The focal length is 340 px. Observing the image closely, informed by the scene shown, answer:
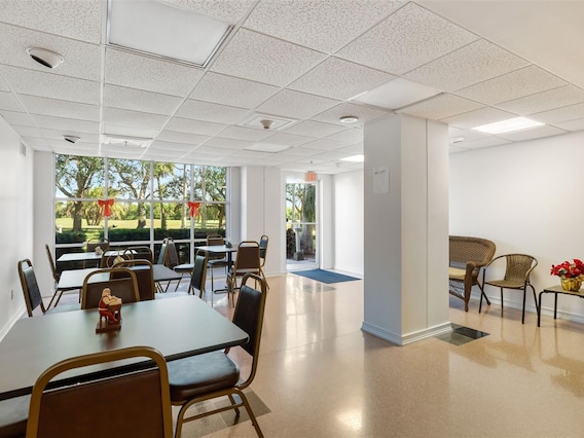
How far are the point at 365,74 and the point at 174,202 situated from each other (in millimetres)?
5773

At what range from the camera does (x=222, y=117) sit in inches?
150

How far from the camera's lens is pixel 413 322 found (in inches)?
147

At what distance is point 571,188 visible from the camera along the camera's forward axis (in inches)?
176

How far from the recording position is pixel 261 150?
5.80 meters

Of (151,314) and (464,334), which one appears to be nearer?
(151,314)

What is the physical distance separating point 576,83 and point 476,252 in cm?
309

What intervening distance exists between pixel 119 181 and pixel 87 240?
1.29m

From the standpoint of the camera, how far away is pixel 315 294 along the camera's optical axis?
6.05 metres

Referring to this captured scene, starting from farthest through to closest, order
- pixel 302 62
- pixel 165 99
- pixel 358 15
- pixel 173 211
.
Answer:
pixel 173 211 → pixel 165 99 → pixel 302 62 → pixel 358 15

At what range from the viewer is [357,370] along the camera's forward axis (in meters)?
3.02

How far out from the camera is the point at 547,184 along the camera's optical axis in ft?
15.4

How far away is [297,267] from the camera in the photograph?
8827 millimetres

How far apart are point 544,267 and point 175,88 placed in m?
5.22

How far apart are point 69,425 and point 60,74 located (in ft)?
8.56

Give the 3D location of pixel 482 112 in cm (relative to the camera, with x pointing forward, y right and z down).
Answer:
(356, 201, -112)

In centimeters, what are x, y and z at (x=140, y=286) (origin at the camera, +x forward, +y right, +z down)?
(313, -139, 62)

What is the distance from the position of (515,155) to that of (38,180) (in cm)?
781

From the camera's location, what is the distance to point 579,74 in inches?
104

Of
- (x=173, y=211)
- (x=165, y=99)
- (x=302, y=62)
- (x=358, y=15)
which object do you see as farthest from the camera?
(x=173, y=211)

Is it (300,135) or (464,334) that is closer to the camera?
(464,334)

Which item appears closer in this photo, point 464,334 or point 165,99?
point 165,99

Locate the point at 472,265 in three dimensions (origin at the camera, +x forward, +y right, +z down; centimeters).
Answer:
(486, 259, 67)
